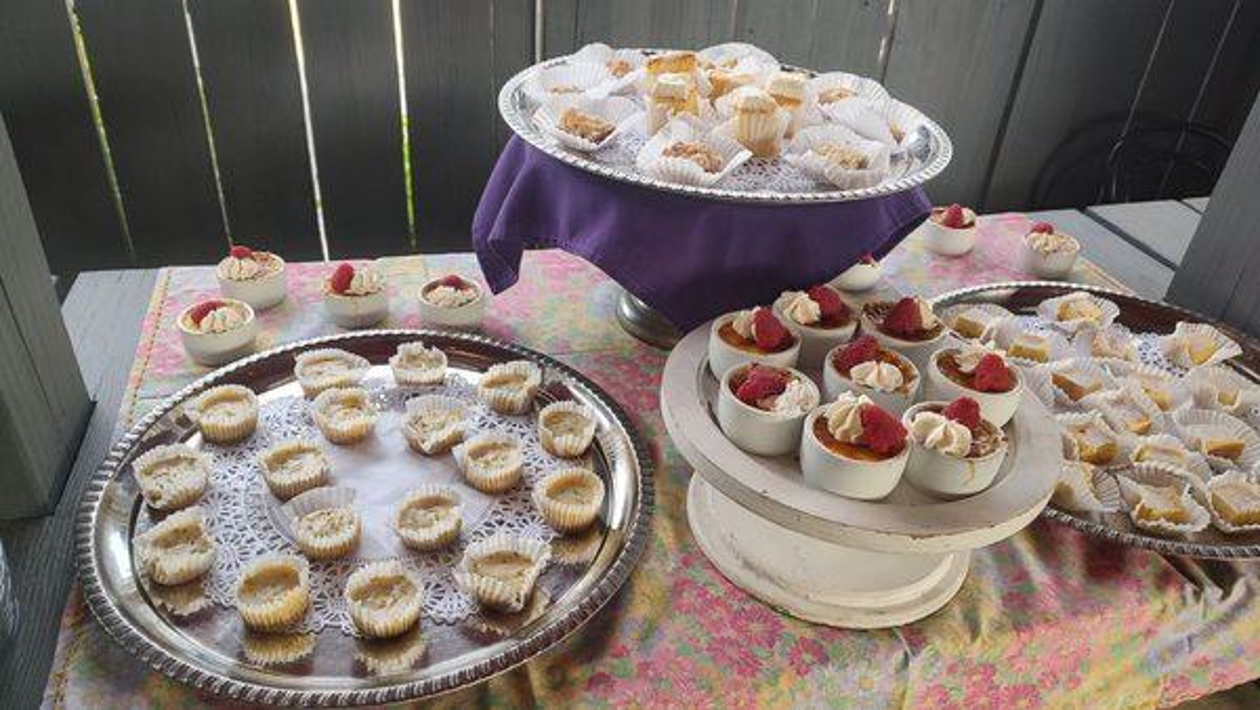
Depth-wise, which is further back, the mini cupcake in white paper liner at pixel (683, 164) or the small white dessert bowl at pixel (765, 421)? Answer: The mini cupcake in white paper liner is further.
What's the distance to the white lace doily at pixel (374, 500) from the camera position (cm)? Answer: It's 85.2 cm away.
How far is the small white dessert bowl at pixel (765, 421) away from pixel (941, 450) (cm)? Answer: Straight line: 11.3 cm.
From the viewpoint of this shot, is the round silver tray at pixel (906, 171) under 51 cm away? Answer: No
